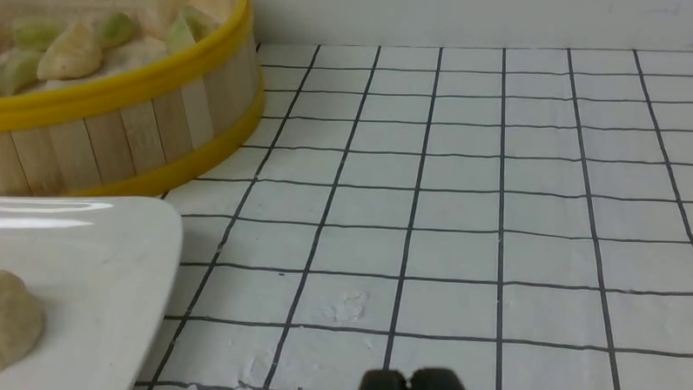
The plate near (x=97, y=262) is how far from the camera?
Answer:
Looks like 0.393 m.
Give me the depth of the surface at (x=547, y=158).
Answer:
I'd estimate 0.479 m.
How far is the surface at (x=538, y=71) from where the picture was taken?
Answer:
The surface at (x=538, y=71) sits about 0.577 m away.
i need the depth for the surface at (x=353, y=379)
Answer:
The camera is 0.334 m from the surface at (x=353, y=379).
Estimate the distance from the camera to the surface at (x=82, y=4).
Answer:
0.568 m from the camera.
